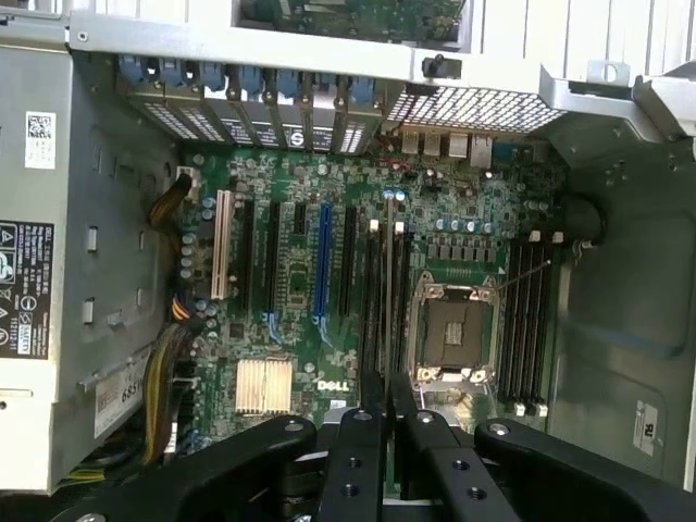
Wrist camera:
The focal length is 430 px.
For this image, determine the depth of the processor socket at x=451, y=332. Somewhere near 14.5 inches.
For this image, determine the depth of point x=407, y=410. Somewhere near 4.7 inches.
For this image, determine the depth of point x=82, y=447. Somewhere near 9.3 inches.
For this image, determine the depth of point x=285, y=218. Somewhere near 13.9 inches.
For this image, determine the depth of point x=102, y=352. Somewhere near 9.8 inches.
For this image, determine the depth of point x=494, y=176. Somewhere near 14.4 inches.
